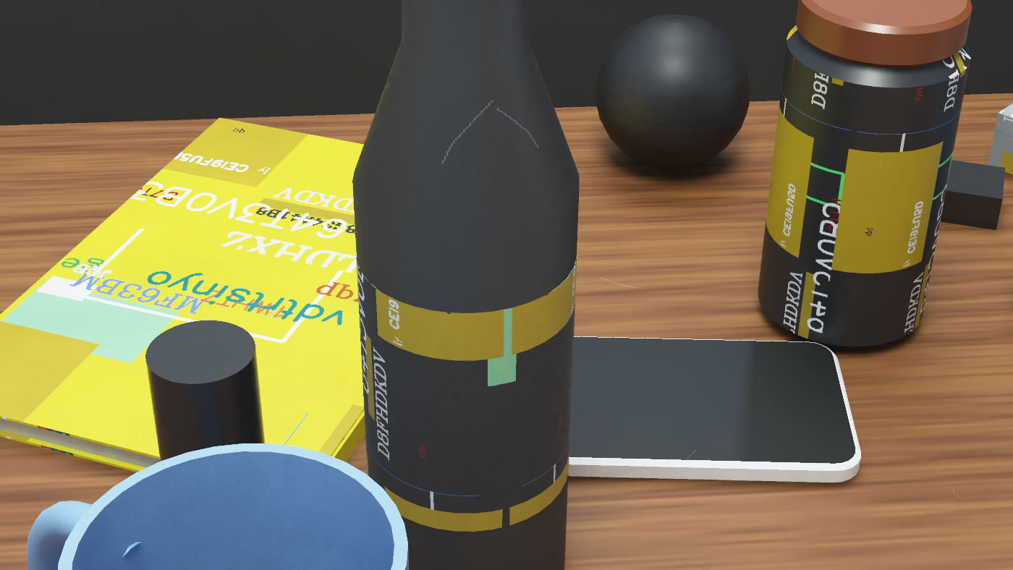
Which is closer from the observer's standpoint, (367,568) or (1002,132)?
(367,568)

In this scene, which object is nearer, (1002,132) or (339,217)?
(339,217)

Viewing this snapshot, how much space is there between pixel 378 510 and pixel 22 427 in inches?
8.86

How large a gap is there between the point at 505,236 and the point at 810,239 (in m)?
0.201

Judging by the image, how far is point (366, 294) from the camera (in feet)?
1.388

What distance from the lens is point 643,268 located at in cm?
63.7

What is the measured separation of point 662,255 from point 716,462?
0.140 meters

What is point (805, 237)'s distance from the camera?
56.7 cm

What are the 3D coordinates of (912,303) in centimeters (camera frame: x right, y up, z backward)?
(14.9, -0.7, -58.2)

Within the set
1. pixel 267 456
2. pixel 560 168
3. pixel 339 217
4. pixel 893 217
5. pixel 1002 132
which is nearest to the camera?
pixel 267 456

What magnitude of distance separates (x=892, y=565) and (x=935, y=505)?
34 mm

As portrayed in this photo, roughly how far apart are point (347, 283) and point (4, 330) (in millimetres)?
127

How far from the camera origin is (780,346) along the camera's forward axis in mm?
579

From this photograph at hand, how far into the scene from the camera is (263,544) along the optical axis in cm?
39.1

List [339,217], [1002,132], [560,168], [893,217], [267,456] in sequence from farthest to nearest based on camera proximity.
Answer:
[1002,132] > [339,217] > [893,217] > [560,168] > [267,456]

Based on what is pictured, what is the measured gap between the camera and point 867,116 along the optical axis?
0.532 m

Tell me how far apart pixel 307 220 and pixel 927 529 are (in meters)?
0.278

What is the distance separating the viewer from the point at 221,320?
58.8 cm

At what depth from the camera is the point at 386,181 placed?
1.310ft

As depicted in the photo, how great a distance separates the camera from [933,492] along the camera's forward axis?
525mm

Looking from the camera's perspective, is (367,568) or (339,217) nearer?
(367,568)

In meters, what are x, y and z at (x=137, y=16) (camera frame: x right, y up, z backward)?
(-0.238, 0.173, -1.023)

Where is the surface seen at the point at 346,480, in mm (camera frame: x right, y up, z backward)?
(-37, -46, -370)
